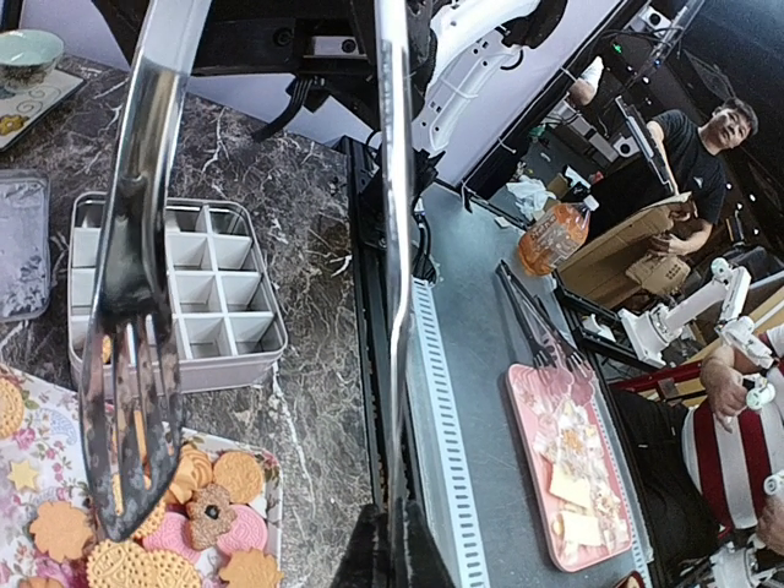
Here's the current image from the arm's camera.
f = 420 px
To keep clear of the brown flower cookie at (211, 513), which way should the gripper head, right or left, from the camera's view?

right

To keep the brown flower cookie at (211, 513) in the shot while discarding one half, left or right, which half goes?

right

